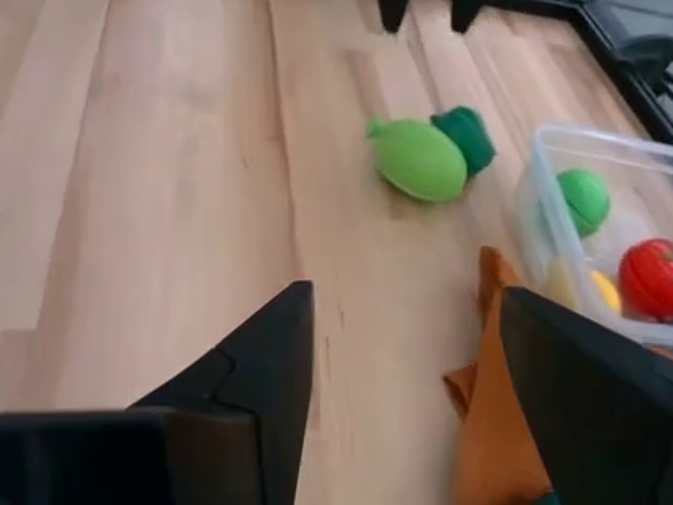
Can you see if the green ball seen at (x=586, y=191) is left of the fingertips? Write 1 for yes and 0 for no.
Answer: 0
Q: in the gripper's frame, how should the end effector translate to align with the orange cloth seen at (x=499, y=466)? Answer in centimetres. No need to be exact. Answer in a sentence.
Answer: For a straight-on approach to the orange cloth, shift the end effector 6 centimetres to the right and 14 centimetres down.
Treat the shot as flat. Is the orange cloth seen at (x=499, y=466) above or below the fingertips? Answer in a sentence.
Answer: The orange cloth seen at (x=499, y=466) appears below the fingertips in the shot.
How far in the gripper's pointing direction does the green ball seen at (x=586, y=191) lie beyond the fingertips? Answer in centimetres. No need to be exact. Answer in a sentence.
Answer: Measured along the approach axis, the fingertips are short of the green ball seen at (x=586, y=191) by 26 centimetres.
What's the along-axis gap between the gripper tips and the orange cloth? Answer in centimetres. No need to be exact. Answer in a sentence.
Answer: Along the tool axis, the orange cloth sits beyond the tool tip by 10 centimetres.
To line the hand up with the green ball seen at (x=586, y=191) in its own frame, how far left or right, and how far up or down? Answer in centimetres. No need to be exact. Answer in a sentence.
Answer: The in-plane displacement from the gripper axis to the green ball seen at (x=586, y=191) amounts to 15 centimetres to the right and 6 centimetres down.
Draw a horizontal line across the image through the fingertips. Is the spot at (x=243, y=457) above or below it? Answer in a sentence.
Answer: The spot at (x=243, y=457) appears below the fingertips in the image.
